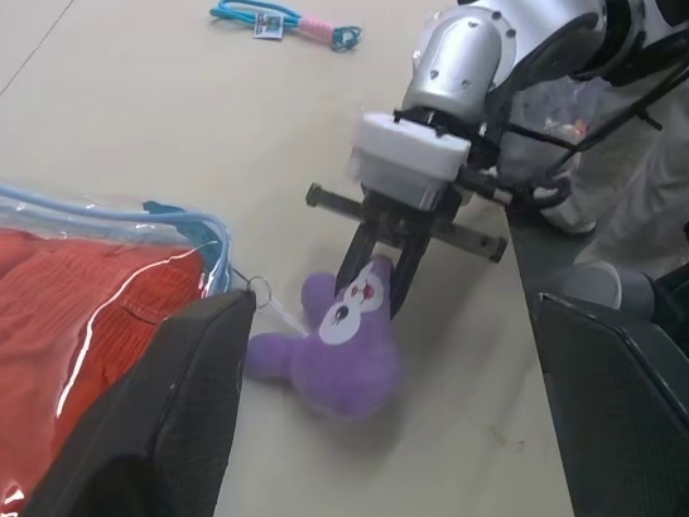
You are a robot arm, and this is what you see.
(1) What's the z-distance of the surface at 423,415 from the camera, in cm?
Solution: Its depth is about 28 cm.
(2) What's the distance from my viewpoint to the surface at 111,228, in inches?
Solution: About 13 in from the camera.
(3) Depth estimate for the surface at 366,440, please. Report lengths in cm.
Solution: That's 27 cm.
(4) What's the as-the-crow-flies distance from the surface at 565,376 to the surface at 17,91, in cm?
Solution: My estimate is 51 cm.
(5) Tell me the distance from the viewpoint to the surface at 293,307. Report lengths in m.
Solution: Maybe 0.32 m.
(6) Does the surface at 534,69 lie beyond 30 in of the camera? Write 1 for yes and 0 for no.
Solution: 0
